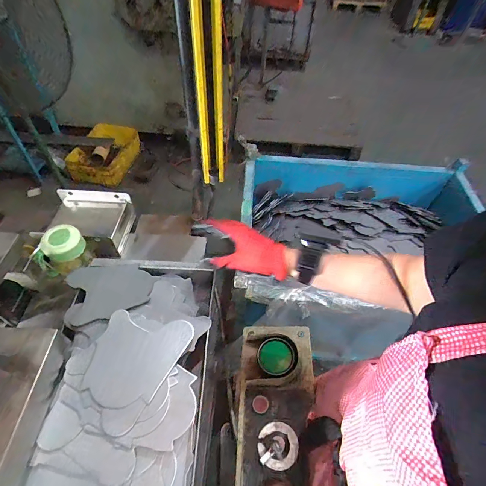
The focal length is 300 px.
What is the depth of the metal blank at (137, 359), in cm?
44.6
